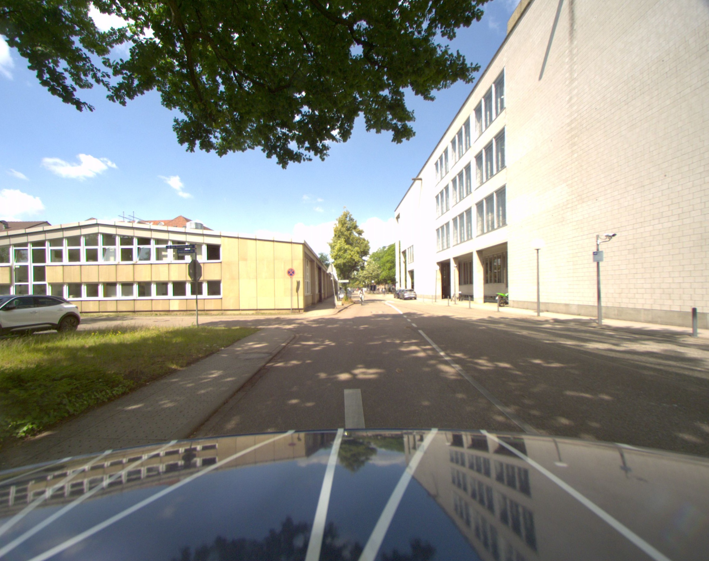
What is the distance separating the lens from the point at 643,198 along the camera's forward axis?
1155 centimetres

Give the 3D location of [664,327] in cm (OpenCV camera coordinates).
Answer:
(1142, 176, 1078)

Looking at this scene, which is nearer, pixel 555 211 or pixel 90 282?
pixel 555 211

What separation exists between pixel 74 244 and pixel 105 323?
35.2 ft

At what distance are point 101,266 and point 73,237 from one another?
115 inches

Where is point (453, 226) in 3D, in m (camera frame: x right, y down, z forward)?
(10.62, -5.79, 30.77)

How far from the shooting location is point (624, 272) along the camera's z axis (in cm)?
1225

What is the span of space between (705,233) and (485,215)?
48.1ft

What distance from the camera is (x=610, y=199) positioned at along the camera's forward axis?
42.4 feet

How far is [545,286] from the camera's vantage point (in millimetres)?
16865

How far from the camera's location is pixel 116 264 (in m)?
18.7

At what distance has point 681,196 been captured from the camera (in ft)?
33.8

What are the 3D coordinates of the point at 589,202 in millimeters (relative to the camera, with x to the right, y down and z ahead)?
(11177, -3705, 13957)

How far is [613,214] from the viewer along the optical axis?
12750mm

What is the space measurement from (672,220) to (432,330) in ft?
30.4

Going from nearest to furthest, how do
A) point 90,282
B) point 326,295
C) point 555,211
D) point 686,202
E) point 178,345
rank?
point 178,345, point 686,202, point 555,211, point 90,282, point 326,295

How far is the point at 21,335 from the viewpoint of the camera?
27.5 ft

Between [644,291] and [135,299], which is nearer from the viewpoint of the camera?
[644,291]

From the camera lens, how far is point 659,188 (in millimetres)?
11031

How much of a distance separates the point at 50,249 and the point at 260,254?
14812mm

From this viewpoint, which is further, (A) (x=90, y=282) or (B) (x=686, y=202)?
(A) (x=90, y=282)

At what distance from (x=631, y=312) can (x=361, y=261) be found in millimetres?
20947

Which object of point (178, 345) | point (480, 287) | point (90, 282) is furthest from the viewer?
point (480, 287)
